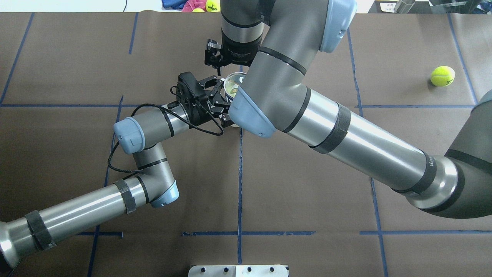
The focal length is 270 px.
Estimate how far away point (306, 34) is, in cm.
34.4
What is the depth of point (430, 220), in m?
0.773
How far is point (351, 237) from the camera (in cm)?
75.6
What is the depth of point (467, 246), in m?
0.756
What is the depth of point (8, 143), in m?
0.839
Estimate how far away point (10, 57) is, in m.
0.943
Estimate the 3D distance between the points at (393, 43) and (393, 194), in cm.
56.1
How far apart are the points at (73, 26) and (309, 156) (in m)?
0.987
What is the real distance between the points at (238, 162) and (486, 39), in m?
1.035
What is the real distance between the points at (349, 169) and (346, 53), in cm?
43.6
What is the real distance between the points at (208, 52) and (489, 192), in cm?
52.8
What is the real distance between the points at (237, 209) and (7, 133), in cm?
77.1
